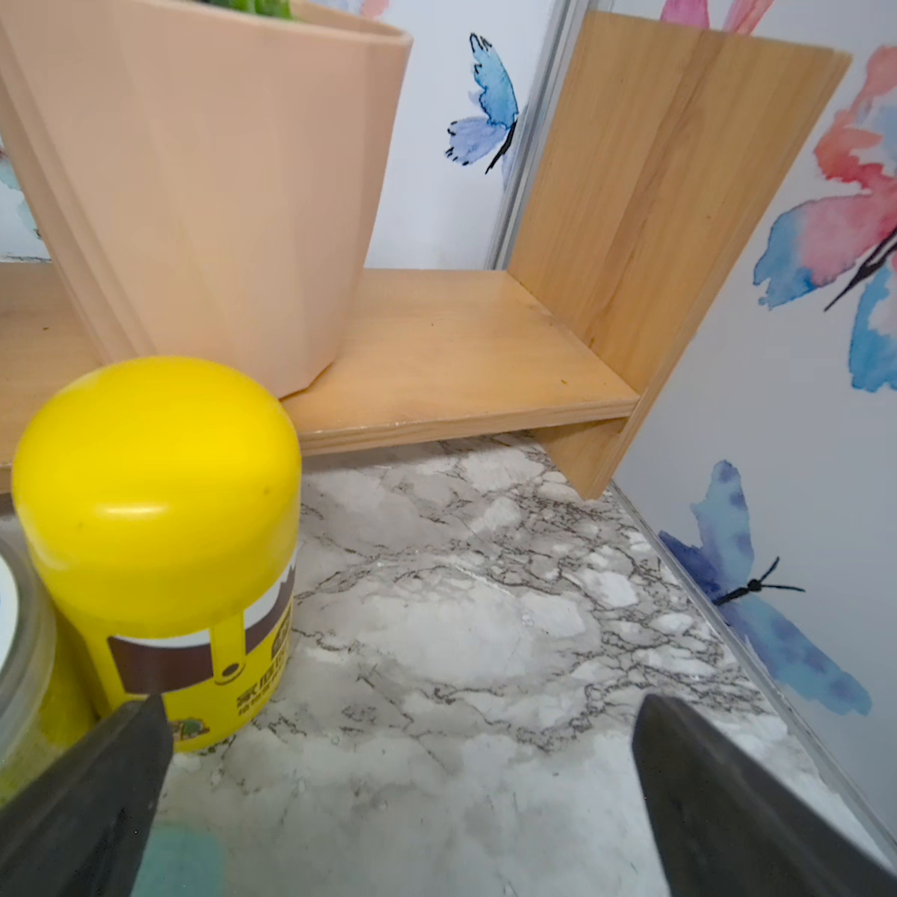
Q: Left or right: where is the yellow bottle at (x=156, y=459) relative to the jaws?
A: left
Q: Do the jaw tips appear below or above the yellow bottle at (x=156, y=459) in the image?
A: below
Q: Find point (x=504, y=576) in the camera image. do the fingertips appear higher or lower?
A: lower
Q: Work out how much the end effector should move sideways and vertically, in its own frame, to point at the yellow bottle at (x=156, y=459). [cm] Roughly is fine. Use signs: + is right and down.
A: -6, -3
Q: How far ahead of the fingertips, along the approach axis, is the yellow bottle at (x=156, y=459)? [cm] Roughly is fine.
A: 5
